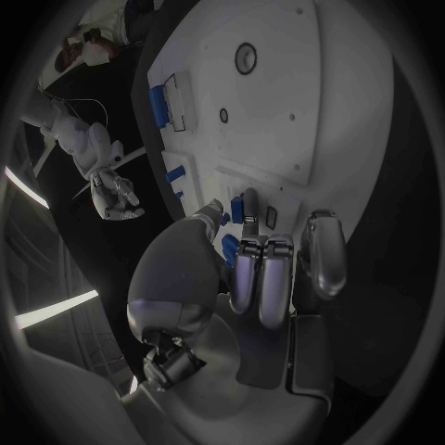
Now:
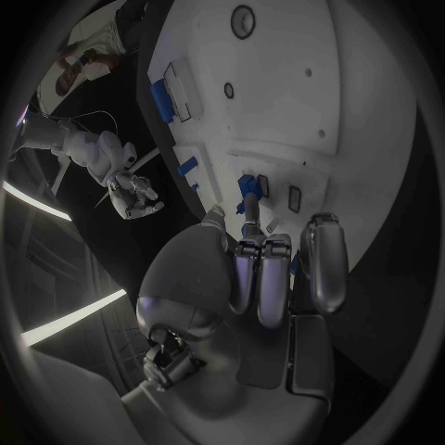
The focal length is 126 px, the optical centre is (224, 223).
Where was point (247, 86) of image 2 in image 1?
[240, 116]
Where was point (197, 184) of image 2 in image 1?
[181, 192]
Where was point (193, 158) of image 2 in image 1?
[181, 166]
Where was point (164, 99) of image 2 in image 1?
[161, 106]
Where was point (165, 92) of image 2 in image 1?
[163, 99]
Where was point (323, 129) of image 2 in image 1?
[298, 164]
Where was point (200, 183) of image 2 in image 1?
[185, 191]
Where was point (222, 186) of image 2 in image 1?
[206, 198]
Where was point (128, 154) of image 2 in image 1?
[115, 152]
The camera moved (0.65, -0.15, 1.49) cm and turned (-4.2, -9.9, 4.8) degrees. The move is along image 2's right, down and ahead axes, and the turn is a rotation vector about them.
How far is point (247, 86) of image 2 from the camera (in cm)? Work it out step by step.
In image 1: (240, 116)
Lens distortion: too large to triangulate
Depth ≈ 7.5 cm
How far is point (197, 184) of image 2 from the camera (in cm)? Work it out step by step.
In image 1: (181, 192)
Lens distortion: too large to triangulate
Depth ≈ 29.1 cm
